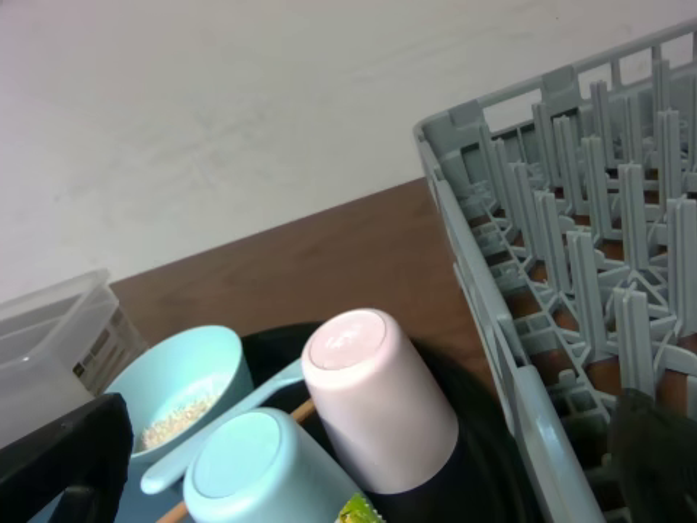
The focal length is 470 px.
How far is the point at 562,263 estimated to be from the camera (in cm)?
30.7

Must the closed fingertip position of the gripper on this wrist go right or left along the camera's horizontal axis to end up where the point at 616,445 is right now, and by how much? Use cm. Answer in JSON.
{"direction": "right", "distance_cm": 5.0}

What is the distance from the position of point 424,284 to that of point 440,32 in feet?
0.95

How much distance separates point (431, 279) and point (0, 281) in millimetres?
655

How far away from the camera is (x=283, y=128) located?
57.5cm

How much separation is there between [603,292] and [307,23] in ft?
1.35

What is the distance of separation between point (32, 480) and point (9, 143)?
68.0cm

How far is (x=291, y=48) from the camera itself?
20.78 inches

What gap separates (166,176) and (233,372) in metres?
0.37

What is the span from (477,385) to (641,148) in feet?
0.77

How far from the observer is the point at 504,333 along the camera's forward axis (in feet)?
0.64

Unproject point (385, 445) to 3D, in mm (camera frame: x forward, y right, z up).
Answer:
(246, 20, -96)

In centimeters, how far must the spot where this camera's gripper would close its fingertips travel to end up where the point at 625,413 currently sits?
5.0

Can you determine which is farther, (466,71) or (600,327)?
(466,71)

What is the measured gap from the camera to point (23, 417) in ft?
1.26

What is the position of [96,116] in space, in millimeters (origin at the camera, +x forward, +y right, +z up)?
(581, -304, 175)

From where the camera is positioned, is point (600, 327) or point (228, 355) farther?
point (228, 355)

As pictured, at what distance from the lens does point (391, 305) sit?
40.9 centimetres

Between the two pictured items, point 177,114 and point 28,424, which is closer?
point 28,424

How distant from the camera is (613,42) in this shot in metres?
0.50

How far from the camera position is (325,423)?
0.25m

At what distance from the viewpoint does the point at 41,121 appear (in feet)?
1.93

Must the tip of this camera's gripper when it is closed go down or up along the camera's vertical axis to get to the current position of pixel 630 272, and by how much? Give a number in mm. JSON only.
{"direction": "up", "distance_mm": 27}

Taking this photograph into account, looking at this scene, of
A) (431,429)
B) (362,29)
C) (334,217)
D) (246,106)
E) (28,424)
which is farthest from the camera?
(334,217)

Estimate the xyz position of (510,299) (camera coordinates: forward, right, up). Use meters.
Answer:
(0.343, 0.120, -0.028)

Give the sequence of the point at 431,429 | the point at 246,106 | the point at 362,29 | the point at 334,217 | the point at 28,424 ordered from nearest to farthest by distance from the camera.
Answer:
1. the point at 431,429
2. the point at 28,424
3. the point at 362,29
4. the point at 246,106
5. the point at 334,217

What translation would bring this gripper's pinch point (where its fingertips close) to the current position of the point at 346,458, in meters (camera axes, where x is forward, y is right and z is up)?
(0.164, -0.005, -0.073)
